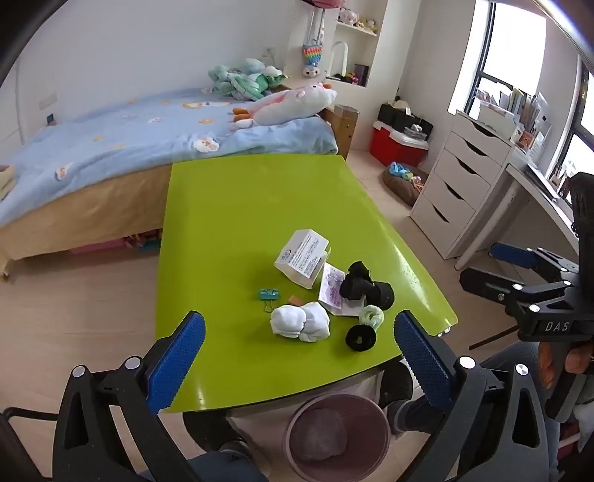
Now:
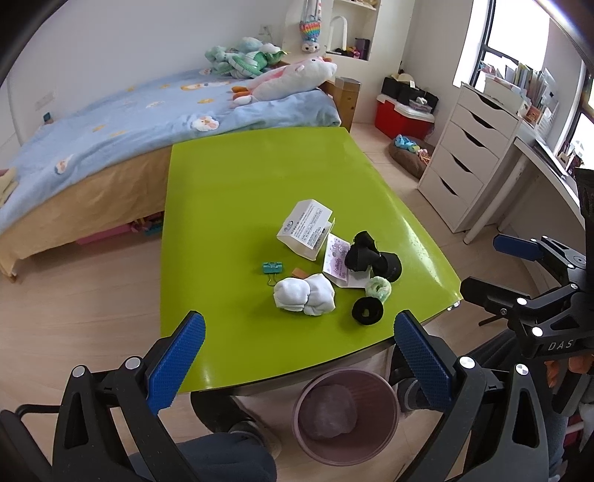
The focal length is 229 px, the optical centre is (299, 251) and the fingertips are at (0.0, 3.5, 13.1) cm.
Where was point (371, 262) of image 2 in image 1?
[364, 291]
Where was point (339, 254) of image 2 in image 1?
[335, 283]
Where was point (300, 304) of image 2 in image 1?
[296, 331]
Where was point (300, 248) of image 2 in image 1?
[296, 276]
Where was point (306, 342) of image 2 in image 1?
[301, 367]
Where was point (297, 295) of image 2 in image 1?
[294, 322]
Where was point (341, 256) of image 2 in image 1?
[336, 285]
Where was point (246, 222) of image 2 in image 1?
[243, 248]
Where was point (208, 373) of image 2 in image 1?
[202, 394]
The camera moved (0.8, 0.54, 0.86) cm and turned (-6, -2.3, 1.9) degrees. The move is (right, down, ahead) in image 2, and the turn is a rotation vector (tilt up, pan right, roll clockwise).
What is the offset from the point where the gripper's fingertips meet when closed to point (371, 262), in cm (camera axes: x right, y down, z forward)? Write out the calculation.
In image 1: (364, 291)
Lens distortion: small
With the camera's turn undone = (364, 291) rotated by (6, 2.3, -1.9) degrees = (374, 265)
Shift in x = 374 - 371 = 3 px, too small to triangulate
Depth ≈ 29.1 cm
Right of the camera ≈ 9.4 cm
Down from the camera ≈ 1.5 cm
Offset = (right, down, depth) - fingertips = (9.4, 1.5, 29.1) - (0.0, 3.5, 13.1) = (9.4, -2.0, 16.0) cm
Between the fingers? no
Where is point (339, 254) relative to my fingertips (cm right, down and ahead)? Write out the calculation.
In image 1: (335, 283)
Lens distortion: small
With the camera's turn undone = (335, 283) rotated by (6, 2.3, -1.9) degrees = (345, 258)
Shift in x = 345 - 339 = 6 px, too small to triangulate
Depth ≈ 30.5 cm
Right of the camera = (x - centre x) × depth / focal length = (339 - 299) × 30.5 / 229 = 5.3 cm
Down from the camera = (y - centre y) × depth / focal length = (254 - 251) × 30.5 / 229 = 0.4 cm
Offset = (right, down, depth) - fingertips = (5.3, 0.4, 30.5) - (0.0, 3.5, 13.1) = (5.3, -3.1, 17.4) cm
Between the fingers? no
